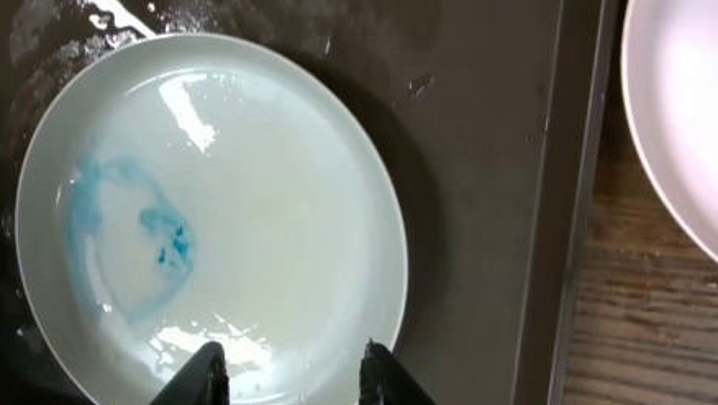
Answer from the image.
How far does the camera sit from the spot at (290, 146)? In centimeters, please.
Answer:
22.3
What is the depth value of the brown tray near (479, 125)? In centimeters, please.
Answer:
21.1
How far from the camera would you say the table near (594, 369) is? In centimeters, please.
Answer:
21.9
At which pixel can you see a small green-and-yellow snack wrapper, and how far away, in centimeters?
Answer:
not visible
